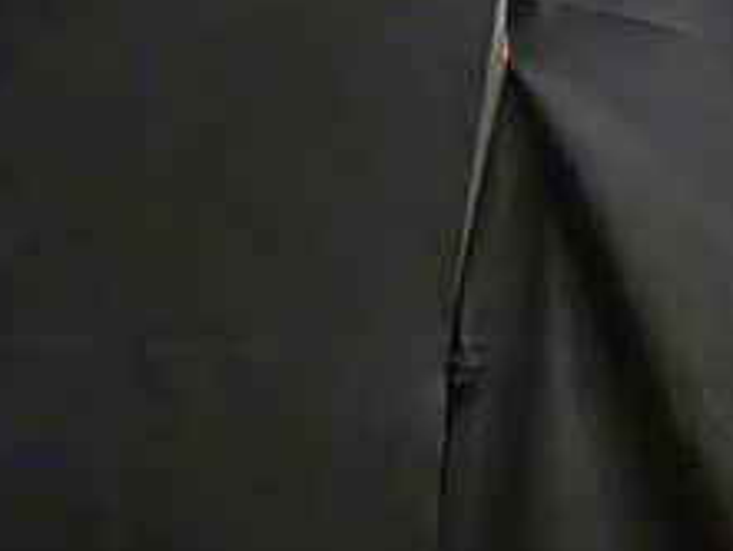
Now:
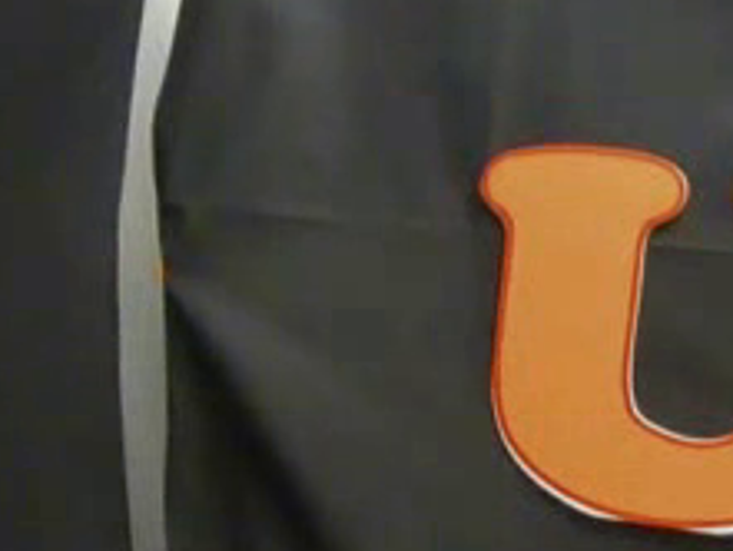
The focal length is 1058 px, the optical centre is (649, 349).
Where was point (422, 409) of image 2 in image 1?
[731, 192]
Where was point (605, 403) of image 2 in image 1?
out of view
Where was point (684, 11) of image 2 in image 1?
out of view
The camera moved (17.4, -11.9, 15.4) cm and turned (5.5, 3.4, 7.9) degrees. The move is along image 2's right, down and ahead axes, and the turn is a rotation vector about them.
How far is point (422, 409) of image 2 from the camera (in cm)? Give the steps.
Same point in image 1: (731, 192)
Lens distortion: too large to triangulate
Depth by eye ≈ 78.0 cm
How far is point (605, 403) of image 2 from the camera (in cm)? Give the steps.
Same point in image 1: out of view, so can't triangulate
Depth by eye ≈ 75.7 cm
